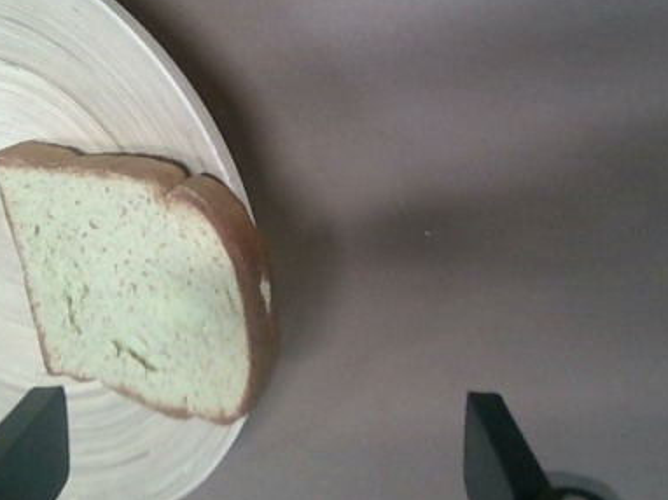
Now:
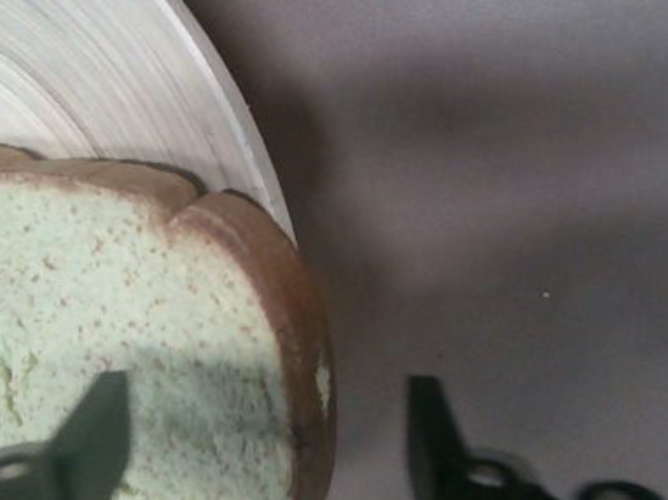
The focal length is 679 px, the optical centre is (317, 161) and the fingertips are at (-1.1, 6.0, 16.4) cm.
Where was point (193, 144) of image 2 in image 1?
[180, 143]
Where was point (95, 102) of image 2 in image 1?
[116, 115]
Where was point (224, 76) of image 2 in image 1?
[196, 100]
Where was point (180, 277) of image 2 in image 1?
[175, 229]
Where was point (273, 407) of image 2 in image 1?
[234, 305]
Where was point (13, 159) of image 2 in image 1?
[64, 156]
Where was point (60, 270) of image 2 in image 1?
[100, 228]
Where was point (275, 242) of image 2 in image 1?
[231, 205]
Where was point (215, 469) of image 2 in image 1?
[205, 348]
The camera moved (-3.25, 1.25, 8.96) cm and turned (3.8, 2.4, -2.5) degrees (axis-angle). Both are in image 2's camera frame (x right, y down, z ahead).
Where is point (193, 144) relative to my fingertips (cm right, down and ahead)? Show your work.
Same point in image 1: (180, 143)
Lens distortion: small
Without the rotation = (180, 143) rotated by (-3.8, -2.4, 2.5) degrees = (150, 181)
Shift in x = 150 - 193 = -43 px
Pixels from centre = 150 - 317 = -167 px
Depth = (focal length × move right - pixels from centre × move ahead) / shift = (679 × (-3.25) - (-167) × 8.96) / (-43) = (-2206.75 - (-1496.32)) / (-43) = -710.43 / (-43) = 16.5 cm
Right of the camera = (x - centre x) × depth / focal length = (193 - 317) × 16.5 / 679 = -3.0 cm
Down from the camera = (y - centre y) × depth / focal length = (144 - 161) × 16.5 / 679 = -0.4 cm
Offset = (right, down, depth) - fingertips = (-3.0, -0.4, 16.5) - (-1.1, 6.0, 16.4) = (-1.9, -6.4, 0.1) cm
Would closing now pinch that exact spot? no
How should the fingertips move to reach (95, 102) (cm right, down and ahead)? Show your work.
Same point in image 1: (116, 115)
Lens distortion: small
Without the rotation = (116, 115) rotated by (-3.8, -2.4, 2.5) degrees = (87, 150)
Shift in y = 150 - 102 = 48 px
Pixels from centre = 150 - 161 = -11 px
Depth = (focal length × move down - pixels from centre × move ahead) / shift = (679 × 1.25 - (-11) × 8.96) / 48 = (848.75 - (-98.56)) / 48 = 947.31 / 48 = 19.7 cm
Right of the camera = (x - centre x) × depth / focal length = (95 - 317) × 19.7 / 679 = -6.4 cm
Down from the camera = (y - centre y) × depth / focal length = (102 - 161) × 19.7 / 679 = -1.7 cm
Offset = (right, down, depth) - fingertips = (-6.4, -1.7, 19.7) - (-1.1, 6.0, 16.4) = (-5.3, -7.7, 3.3) cm
Would closing now pinch that exact spot? no
